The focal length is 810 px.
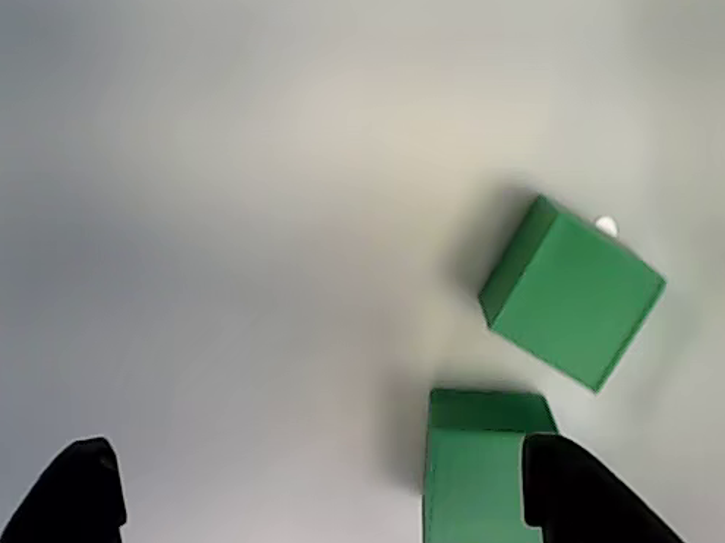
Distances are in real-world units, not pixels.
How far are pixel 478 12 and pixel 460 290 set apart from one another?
0.050 meters

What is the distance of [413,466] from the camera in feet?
0.485

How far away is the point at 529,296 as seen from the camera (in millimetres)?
127

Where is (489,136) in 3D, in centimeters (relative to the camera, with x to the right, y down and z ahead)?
(2.2, -2.4, 13.8)

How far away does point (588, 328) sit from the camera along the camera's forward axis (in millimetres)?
127

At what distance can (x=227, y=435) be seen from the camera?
0.486ft

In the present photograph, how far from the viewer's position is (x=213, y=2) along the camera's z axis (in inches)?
5.35

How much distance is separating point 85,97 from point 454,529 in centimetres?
10.2

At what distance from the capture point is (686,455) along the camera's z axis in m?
0.146

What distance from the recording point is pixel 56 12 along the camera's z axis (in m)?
0.136

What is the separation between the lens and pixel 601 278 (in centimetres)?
12.5

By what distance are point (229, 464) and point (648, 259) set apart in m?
0.088

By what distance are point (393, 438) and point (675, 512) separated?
2.40 inches

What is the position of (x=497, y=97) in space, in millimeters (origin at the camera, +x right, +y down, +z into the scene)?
(23, -31, 137)

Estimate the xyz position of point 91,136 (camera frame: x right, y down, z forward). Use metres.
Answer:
(-0.051, -0.025, 0.140)

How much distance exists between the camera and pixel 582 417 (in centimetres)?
14.5

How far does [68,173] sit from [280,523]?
0.079 meters

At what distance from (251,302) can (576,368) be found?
0.058 metres
